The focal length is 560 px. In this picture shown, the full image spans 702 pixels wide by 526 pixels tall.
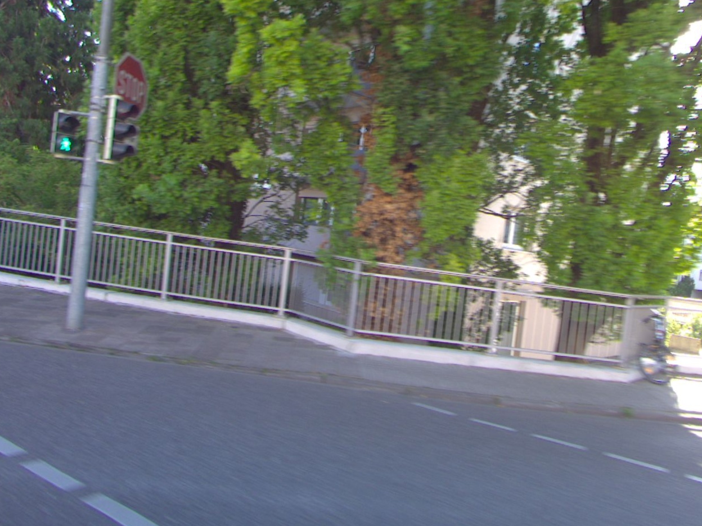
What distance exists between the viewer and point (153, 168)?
9954mm

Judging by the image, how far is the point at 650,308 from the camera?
9134 millimetres

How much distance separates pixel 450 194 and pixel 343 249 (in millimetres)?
1989

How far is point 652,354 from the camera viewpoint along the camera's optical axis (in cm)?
847

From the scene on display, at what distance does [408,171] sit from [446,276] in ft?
6.48

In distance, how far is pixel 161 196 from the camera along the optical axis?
948 cm

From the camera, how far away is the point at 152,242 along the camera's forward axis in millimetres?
10022

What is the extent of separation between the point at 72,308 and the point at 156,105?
11.2 feet

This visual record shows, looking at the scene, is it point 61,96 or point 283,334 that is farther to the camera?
point 61,96

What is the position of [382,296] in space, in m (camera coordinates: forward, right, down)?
(9.34, 0.55, 0.55)

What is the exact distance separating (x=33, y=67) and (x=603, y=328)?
24.3 meters

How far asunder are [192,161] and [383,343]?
17.5 ft

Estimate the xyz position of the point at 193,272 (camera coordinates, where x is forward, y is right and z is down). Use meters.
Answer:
(10.58, -2.87, 0.17)

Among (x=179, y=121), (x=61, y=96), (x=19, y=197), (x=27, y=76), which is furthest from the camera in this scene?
(x=61, y=96)

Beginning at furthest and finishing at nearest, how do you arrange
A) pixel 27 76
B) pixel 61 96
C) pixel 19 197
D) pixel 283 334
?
pixel 61 96
pixel 27 76
pixel 19 197
pixel 283 334

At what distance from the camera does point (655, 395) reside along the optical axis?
304 inches

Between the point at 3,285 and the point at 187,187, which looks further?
the point at 3,285

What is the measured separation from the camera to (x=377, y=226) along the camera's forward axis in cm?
890

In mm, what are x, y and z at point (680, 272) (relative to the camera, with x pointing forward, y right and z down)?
(9927, 6223, 167)

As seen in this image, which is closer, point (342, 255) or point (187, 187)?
point (342, 255)

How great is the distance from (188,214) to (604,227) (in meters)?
6.99

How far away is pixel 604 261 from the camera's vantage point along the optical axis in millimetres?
8539

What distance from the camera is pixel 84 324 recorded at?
8.43 metres
